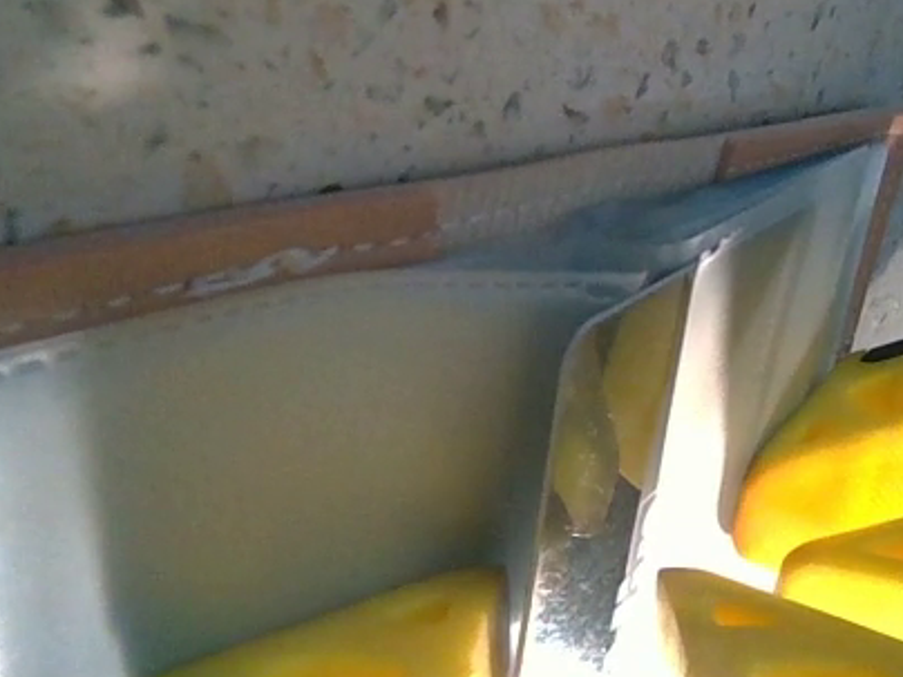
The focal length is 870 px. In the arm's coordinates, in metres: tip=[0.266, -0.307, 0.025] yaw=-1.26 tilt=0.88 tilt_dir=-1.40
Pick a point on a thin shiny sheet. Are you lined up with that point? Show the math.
Thin shiny sheet: at (635, 409)
Spot straight below the gripper: (537, 582)
Error right in the picture ≈ 0.016 m
Error up in the picture ≈ 0.016 m
Picture right, in the arm's axes = (cos(yaw), sin(yaw)) = (cos(-1.26), sin(-1.26)) = (0.306, -0.952)
Picture up, in the arm's axes = (-sin(yaw), cos(yaw)) = (0.952, 0.306)
Move = error right × picture right + error up × picture up = 0.016 × (0.306, -0.952) + 0.016 × (0.952, 0.306) = (0.020, -0.010) m
Target = tip + move = (0.266, -0.307) + (0.020, -0.010) = (0.286, -0.317) m
Distance to move = √(0.020² + (-0.010)²) = 0.022 m
Lined up (within 0.02 m)? 0.022 ≥ 0.02, so no
